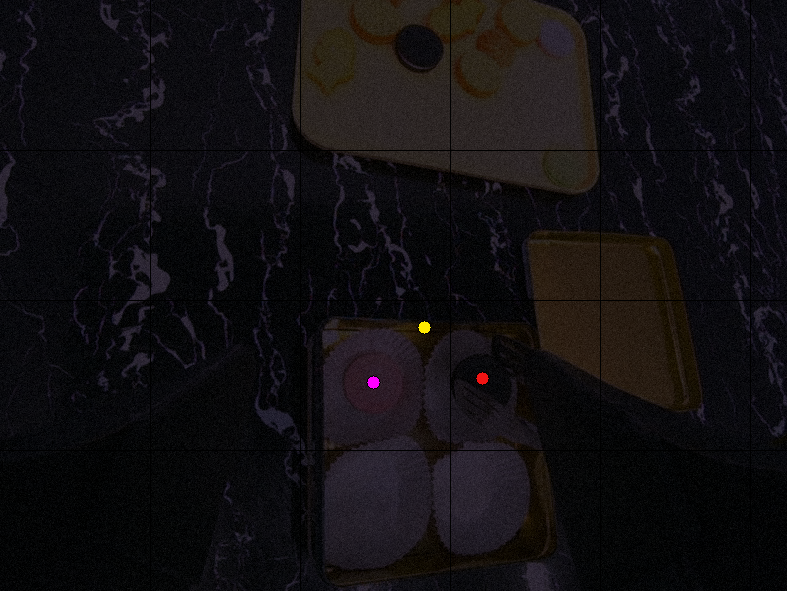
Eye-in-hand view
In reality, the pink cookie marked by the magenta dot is 1.8 inches wide.
